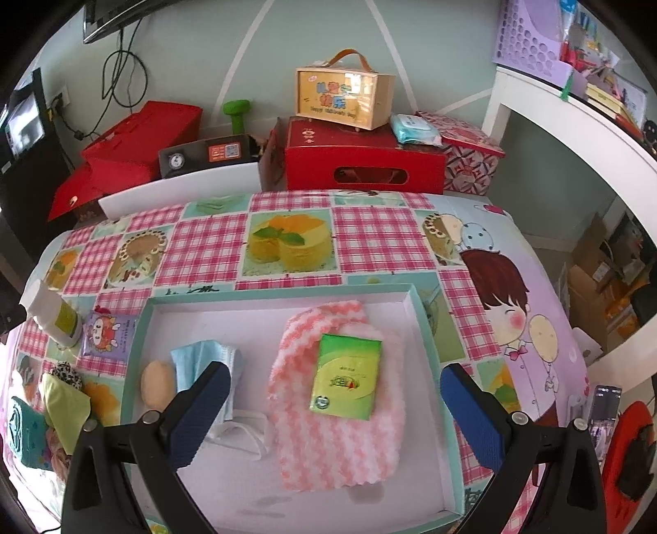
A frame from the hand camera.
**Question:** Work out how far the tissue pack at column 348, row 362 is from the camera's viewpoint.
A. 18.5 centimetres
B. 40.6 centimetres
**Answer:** A. 18.5 centimetres

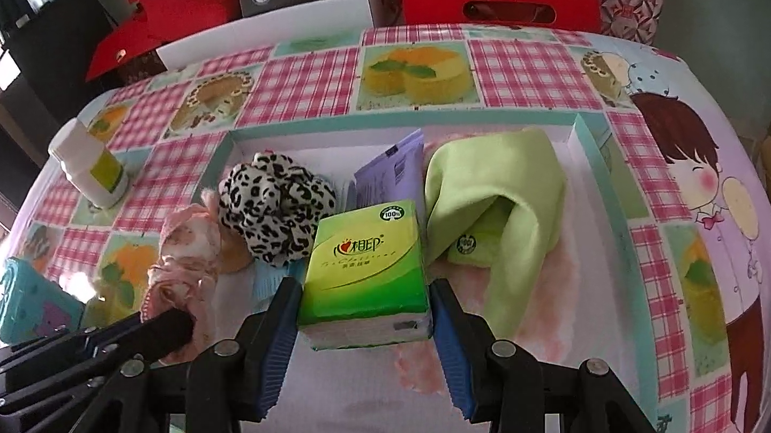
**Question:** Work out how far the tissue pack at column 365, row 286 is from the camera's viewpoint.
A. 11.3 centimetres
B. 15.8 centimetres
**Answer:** A. 11.3 centimetres

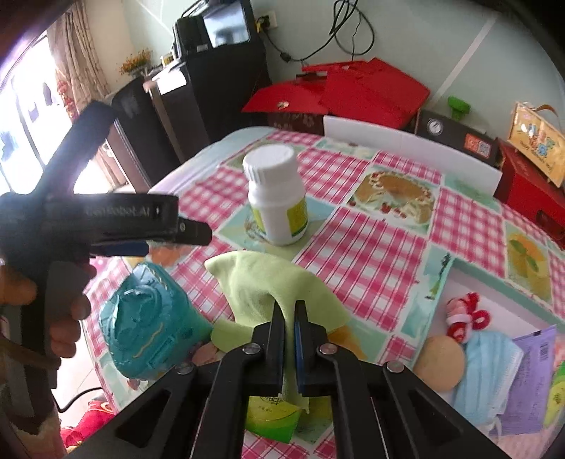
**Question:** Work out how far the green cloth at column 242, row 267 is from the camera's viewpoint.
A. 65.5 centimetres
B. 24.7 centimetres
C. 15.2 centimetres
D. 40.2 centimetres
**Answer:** C. 15.2 centimetres

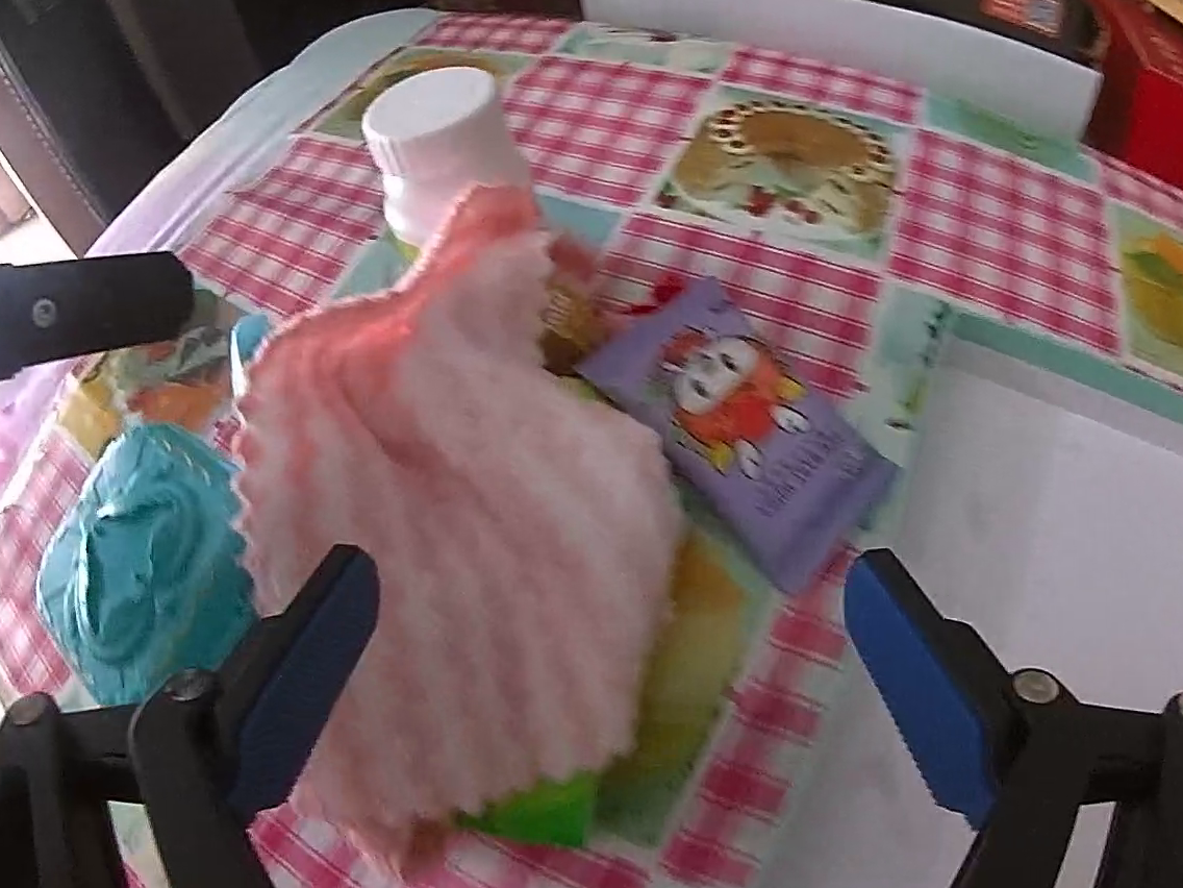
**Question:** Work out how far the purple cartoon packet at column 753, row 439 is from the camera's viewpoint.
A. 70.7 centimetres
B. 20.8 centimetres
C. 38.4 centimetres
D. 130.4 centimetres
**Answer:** B. 20.8 centimetres

